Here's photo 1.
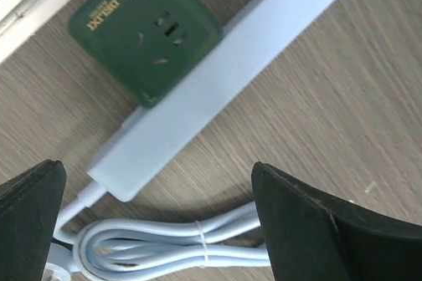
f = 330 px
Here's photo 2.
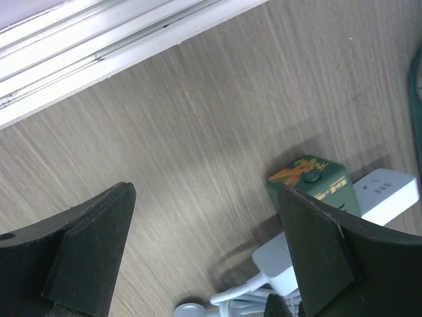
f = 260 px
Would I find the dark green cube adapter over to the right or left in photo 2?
Right.
